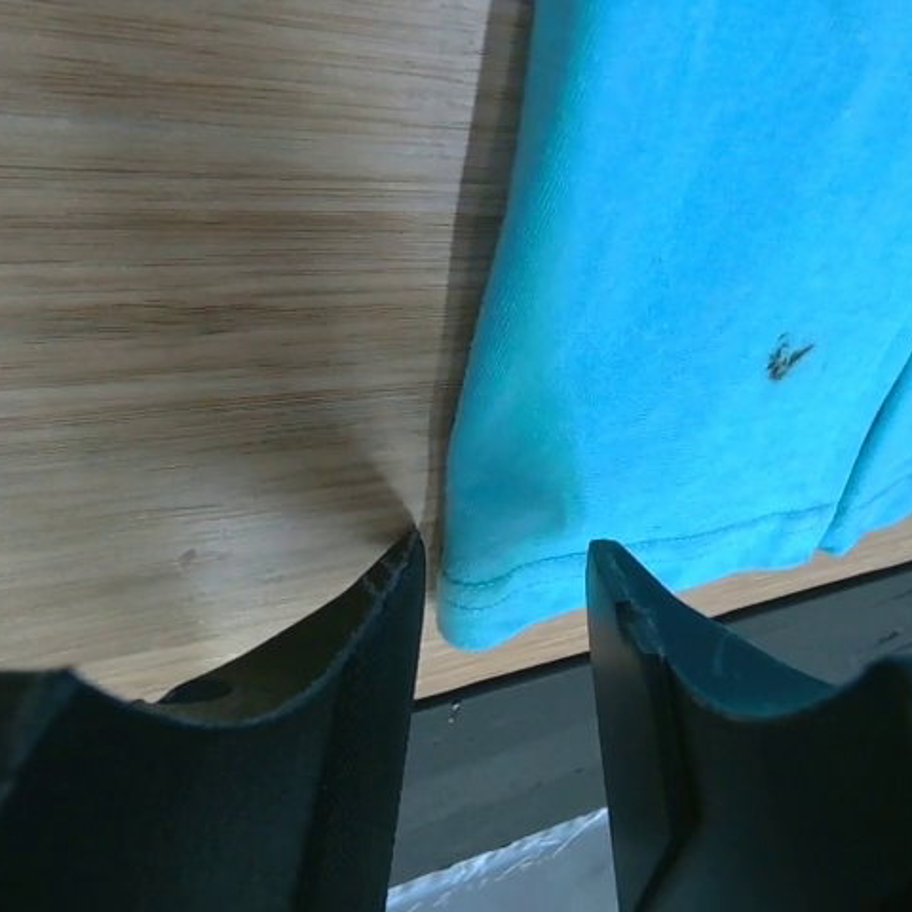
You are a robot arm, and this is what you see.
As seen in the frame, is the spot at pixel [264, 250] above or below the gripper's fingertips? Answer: In the frame, the spot at pixel [264, 250] is above the gripper's fingertips.
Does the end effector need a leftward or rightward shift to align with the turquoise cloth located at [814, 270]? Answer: Right, I think.
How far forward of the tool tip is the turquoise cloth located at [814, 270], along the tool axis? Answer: 3.5 cm or so.
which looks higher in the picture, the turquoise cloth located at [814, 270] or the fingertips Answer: The turquoise cloth located at [814, 270] is higher in the picture.
